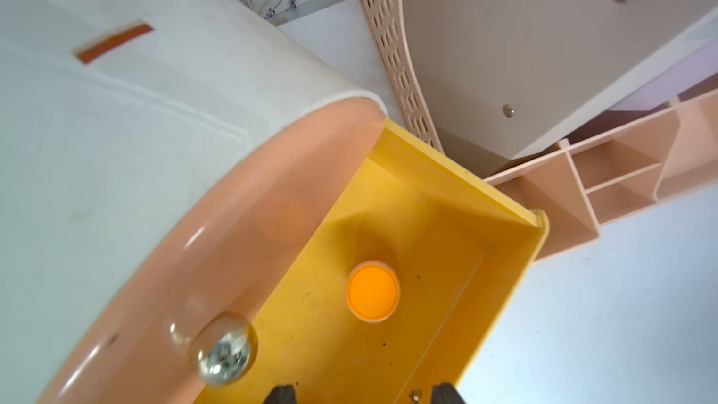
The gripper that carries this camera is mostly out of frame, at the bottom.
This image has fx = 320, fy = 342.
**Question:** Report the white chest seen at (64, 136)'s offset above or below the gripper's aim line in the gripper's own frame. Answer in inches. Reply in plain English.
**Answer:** The up/down move of the end effector in its own frame that lines it up with the white chest seen at (64, 136) is 2.7 inches up.

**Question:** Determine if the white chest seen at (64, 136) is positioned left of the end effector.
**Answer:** yes

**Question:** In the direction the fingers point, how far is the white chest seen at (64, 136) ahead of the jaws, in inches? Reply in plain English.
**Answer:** The gripper's remaining advance to be level with the white chest seen at (64, 136) is 0.9 inches.

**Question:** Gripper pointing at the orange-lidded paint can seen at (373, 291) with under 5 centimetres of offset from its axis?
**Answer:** yes

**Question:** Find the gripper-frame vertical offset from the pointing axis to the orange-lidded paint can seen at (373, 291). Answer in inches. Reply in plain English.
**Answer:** The gripper's vertical error to the orange-lidded paint can seen at (373, 291), expressed in its own frame, is 1.3 inches down.

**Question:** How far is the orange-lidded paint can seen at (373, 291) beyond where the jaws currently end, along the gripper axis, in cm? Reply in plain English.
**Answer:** The fingertips would draw even with the orange-lidded paint can seen at (373, 291) after a forward move of 8.7 centimetres.

